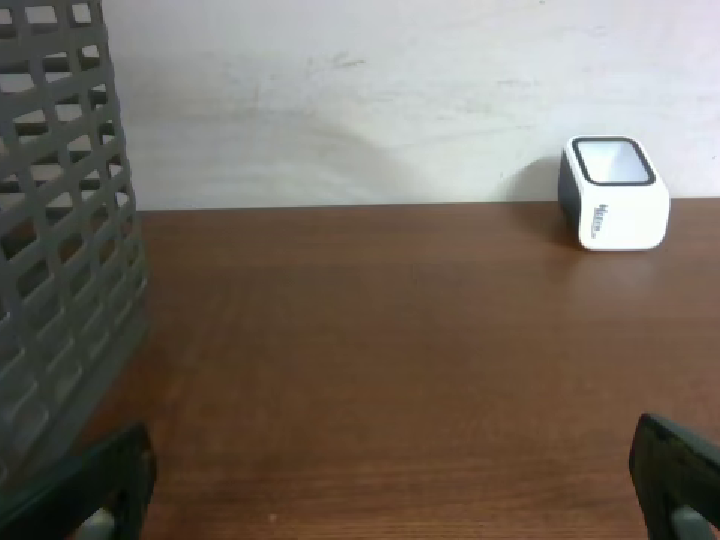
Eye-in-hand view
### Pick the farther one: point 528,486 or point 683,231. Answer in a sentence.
Point 683,231 is further away.

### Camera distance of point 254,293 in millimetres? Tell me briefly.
Around 468 mm.

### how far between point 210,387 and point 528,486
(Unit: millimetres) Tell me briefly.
Around 226 mm.

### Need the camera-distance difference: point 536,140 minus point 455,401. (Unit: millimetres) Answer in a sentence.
Point 536,140 sits 249 mm further back.

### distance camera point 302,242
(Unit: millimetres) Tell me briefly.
About 553 mm.

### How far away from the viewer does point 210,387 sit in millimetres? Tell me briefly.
361 mm.

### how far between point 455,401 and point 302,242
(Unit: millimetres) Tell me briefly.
Around 284 mm, point to point.

